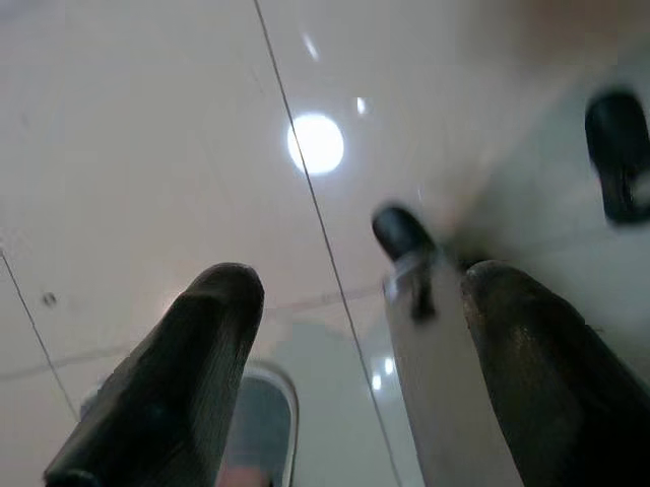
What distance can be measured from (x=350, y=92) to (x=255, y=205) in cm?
24.0

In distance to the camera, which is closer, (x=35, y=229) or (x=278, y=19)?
(x=278, y=19)

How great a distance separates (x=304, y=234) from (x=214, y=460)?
618mm

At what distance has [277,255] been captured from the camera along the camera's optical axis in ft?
2.312

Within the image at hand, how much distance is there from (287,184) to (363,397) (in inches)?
15.74

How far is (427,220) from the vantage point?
63.7 centimetres

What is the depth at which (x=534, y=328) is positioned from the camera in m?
0.071

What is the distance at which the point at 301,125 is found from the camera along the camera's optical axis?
0.638m

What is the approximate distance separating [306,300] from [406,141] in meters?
0.312

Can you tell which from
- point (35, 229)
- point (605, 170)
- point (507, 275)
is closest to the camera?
point (507, 275)

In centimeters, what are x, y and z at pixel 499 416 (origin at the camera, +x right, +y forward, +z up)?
(3.4, 8.2, -3.4)

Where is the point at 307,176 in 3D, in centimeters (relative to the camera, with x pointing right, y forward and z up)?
(-3.4, 65.9, 10.8)

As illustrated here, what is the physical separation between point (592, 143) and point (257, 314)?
2.123 feet

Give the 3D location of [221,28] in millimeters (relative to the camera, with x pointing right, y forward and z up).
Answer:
(-165, 634, 332)

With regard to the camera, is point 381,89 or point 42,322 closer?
point 381,89

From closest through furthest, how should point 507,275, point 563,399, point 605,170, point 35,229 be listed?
point 563,399 < point 507,275 < point 605,170 < point 35,229

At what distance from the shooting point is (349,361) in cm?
72.9

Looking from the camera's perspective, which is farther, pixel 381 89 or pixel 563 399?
pixel 381 89

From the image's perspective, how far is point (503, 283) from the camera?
0.282 feet

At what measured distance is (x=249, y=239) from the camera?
2.319 feet

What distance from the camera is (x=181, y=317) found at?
0.242 ft

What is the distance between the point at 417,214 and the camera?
0.636 meters

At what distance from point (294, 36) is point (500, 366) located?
0.630 meters
